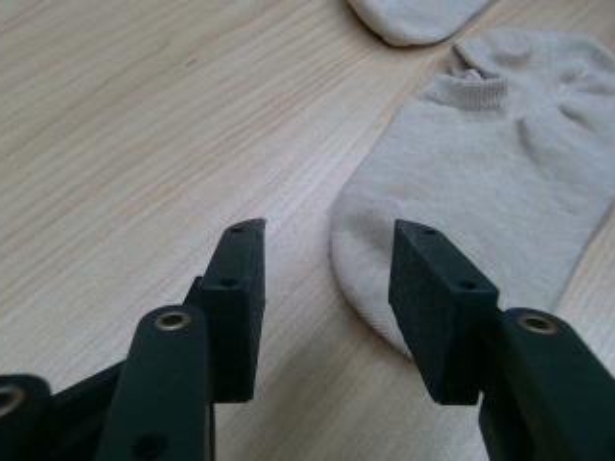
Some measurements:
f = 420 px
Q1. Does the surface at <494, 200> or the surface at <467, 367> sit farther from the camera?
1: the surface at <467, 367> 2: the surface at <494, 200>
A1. 2

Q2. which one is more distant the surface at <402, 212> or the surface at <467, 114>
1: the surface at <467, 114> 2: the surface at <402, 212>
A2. 1

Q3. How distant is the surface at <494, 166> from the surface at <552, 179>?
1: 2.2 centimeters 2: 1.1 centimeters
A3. 1

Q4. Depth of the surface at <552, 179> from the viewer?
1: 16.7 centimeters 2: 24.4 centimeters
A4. 1

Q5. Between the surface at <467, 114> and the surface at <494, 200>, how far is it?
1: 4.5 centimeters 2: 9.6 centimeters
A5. 1

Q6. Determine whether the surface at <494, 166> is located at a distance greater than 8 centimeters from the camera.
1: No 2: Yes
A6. 2

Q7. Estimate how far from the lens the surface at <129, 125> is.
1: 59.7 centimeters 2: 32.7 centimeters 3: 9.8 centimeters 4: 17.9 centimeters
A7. 4

